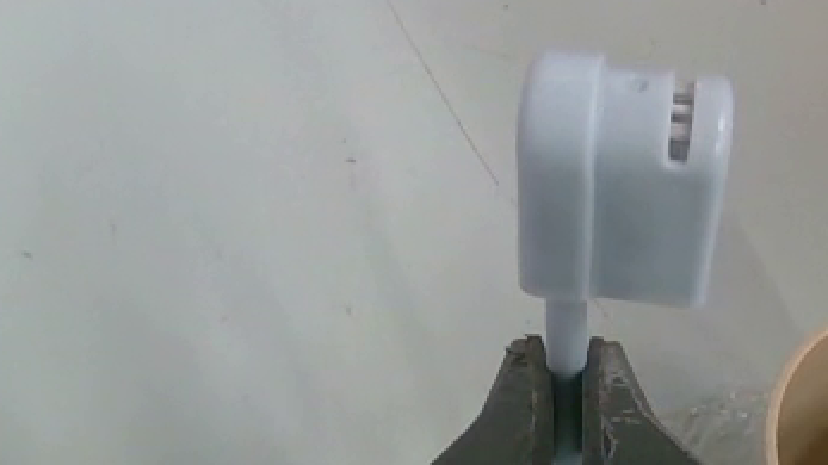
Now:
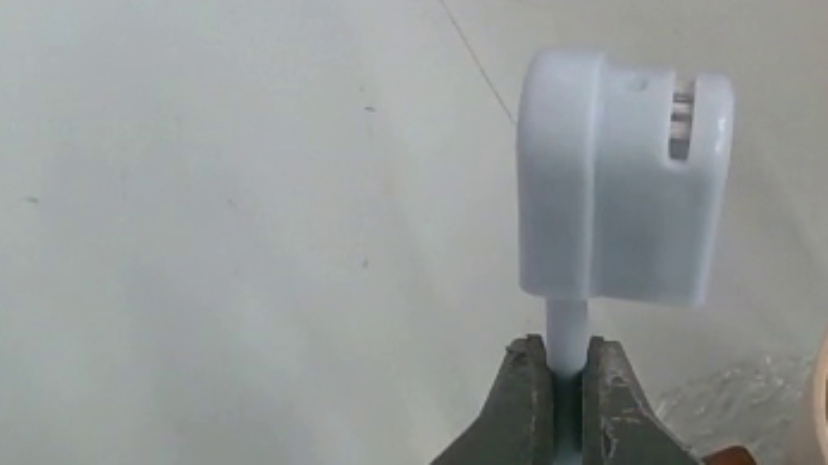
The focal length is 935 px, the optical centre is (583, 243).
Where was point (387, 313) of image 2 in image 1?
[370, 357]
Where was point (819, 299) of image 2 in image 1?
[780, 335]
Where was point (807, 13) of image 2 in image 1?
[766, 60]
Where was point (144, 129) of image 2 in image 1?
[133, 183]
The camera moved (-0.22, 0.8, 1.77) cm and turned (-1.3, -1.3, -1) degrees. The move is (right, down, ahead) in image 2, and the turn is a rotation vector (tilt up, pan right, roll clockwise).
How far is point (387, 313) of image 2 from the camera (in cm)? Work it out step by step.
In image 1: (370, 357)
Lens distortion: small
Without the rotation = (370, 357) rotated by (1.3, 1.3, 1) degrees = (391, 332)
Shift in y = 332 − 313 = 19 px
Pixels from centre = 332 − 243 = 89 px
Depth = (focal length × move down − pixels from centre × move ahead) ÷ shift = (935 × 0.8 − 89 × 1.77) ÷ 19 = (748 − 157.53) ÷ 19 = 590.47 ÷ 19 = 31.1 cm
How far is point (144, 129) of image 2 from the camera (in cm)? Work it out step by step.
In image 1: (133, 183)
Lens distortion: small
Without the rotation = (133, 183) rotated by (1.3, 1.3, 1) degrees = (159, 155)
Shift in y = 155 − 129 = 26 px
Pixels from centre = 155 − 243 = -88 px
Depth = (focal length × move down − pixels from centre × move ahead) ÷ shift = (935 × 0.8 − (-88) × 1.77) ÷ 26 = (748 − (-155.76)) ÷ 26 = 903.76 ÷ 26 = 34.8 cm
